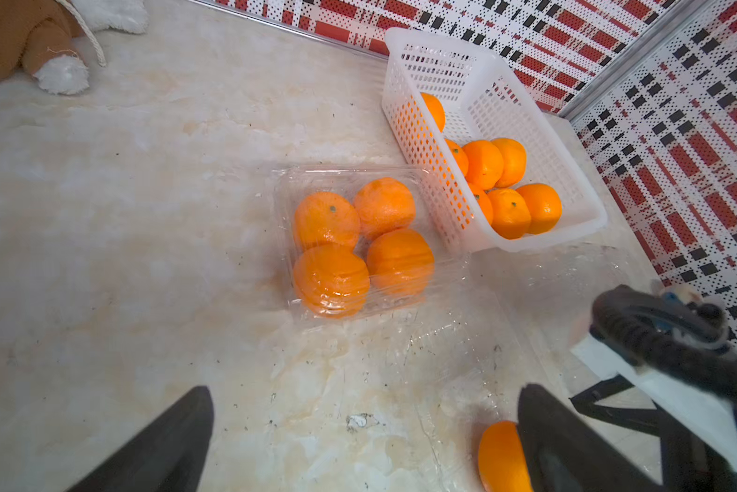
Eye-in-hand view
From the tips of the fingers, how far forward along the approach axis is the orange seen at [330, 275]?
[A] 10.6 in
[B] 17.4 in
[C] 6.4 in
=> C
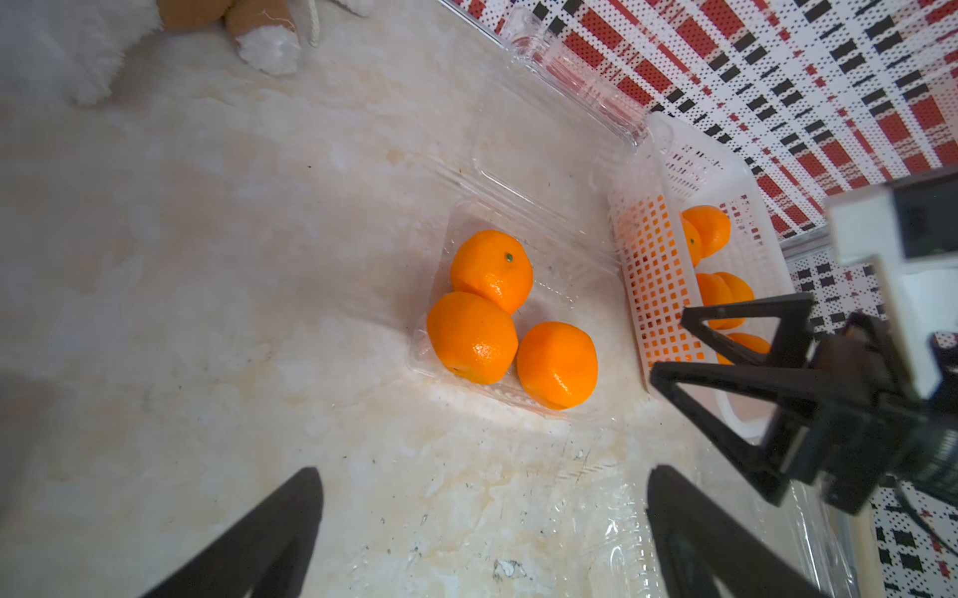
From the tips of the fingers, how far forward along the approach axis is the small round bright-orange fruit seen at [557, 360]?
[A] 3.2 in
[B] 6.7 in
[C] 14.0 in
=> B
